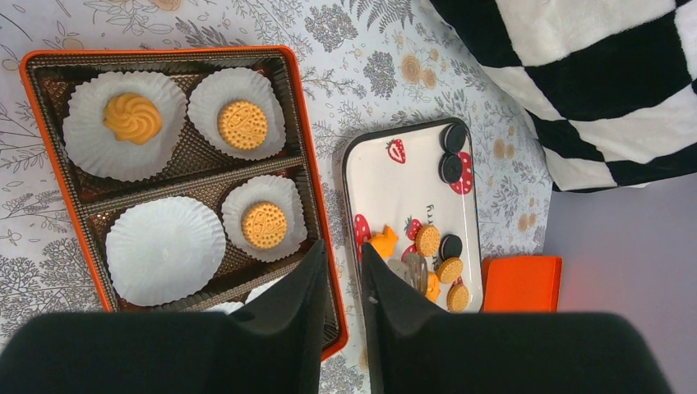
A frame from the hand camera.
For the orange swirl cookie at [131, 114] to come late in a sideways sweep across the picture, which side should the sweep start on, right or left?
right
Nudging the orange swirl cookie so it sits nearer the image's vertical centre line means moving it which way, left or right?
right
